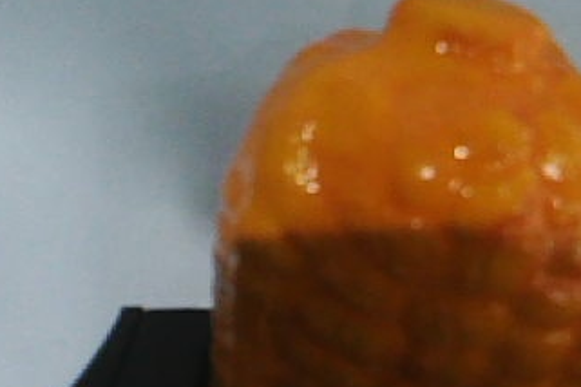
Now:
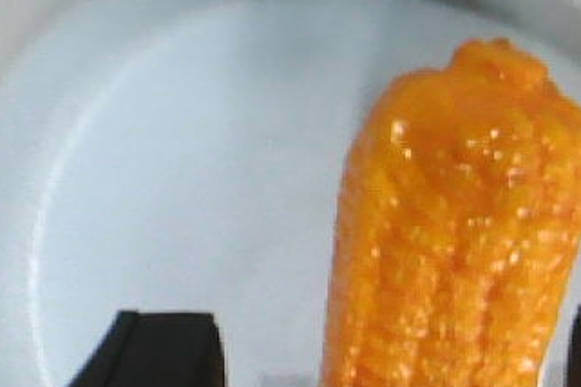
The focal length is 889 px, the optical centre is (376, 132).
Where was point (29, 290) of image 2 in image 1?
out of view
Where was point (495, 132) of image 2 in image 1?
moved
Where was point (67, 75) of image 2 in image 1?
out of view
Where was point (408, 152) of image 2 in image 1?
moved
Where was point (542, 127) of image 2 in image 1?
moved
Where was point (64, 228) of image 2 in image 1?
out of view
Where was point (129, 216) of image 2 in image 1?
out of view
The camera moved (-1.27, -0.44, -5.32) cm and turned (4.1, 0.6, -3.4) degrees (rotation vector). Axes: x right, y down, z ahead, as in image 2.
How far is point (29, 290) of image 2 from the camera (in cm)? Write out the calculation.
Match in image 1: out of view, so can't triangulate
Estimated depth ≈ 21.6 cm
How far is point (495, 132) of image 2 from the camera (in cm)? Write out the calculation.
Match in image 1: it moved, so can't triangulate
Estimated depth ≈ 13.5 cm
